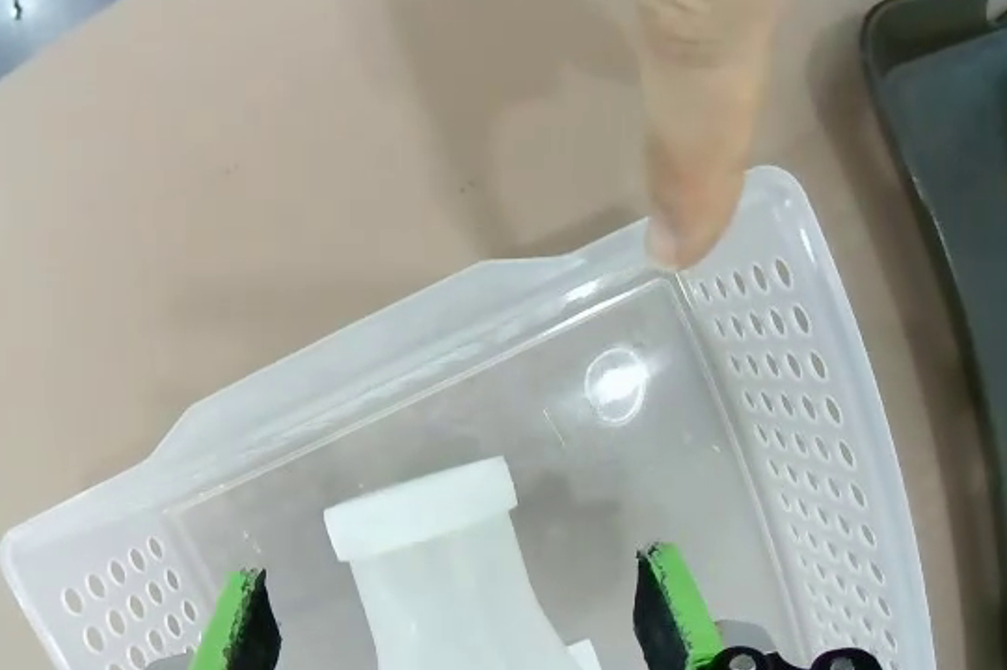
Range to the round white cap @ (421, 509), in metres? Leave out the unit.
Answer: 0.158
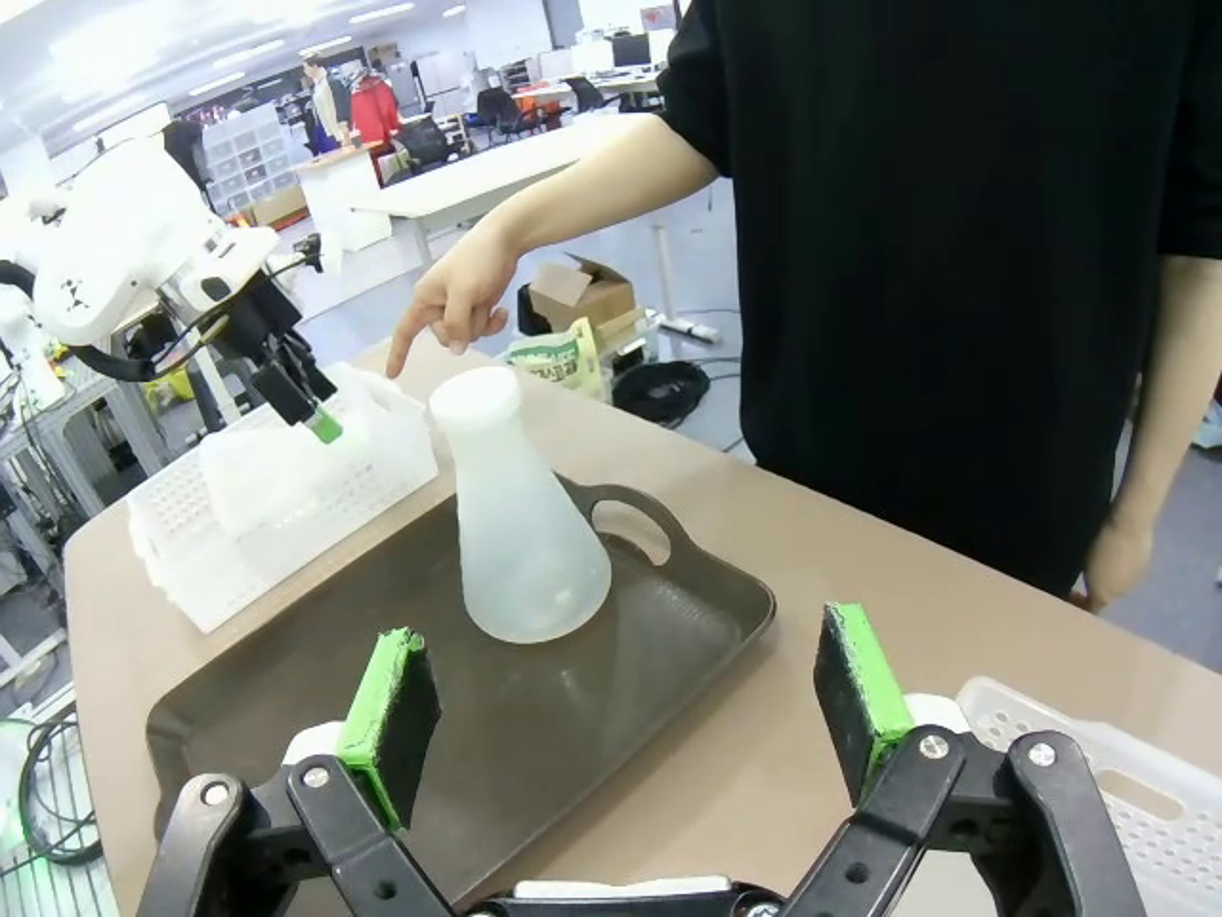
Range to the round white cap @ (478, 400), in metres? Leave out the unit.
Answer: 0.366
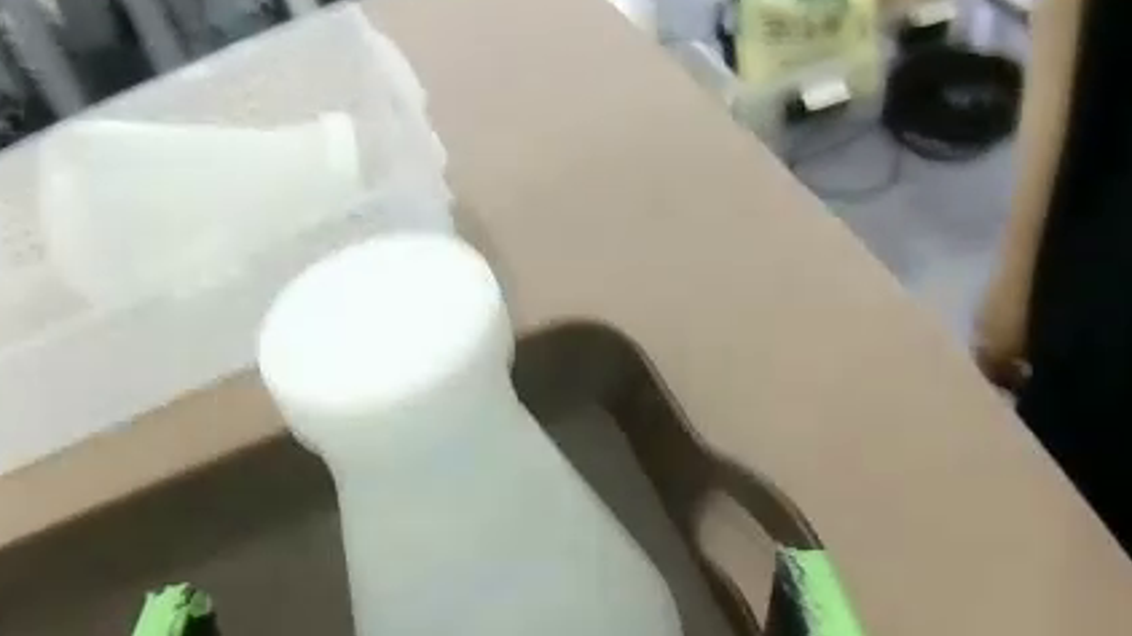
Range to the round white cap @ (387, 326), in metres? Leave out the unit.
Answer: 0.185
